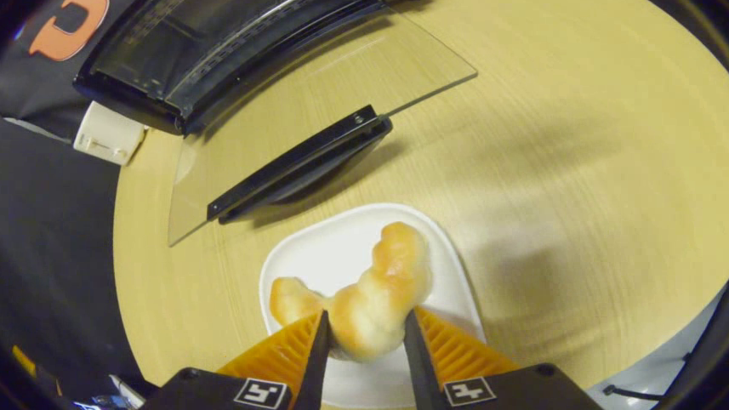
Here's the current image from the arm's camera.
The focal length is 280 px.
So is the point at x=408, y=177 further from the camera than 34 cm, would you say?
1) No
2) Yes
1
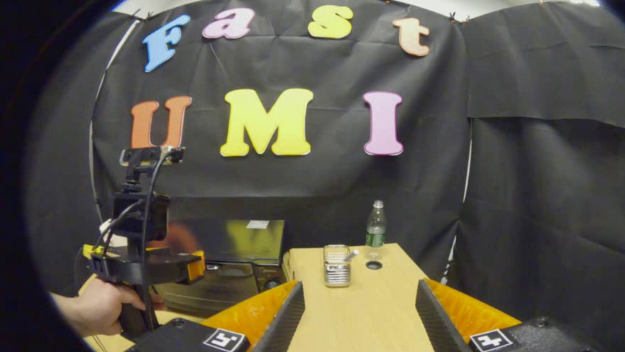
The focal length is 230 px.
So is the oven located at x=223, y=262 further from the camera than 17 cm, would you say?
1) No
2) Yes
2
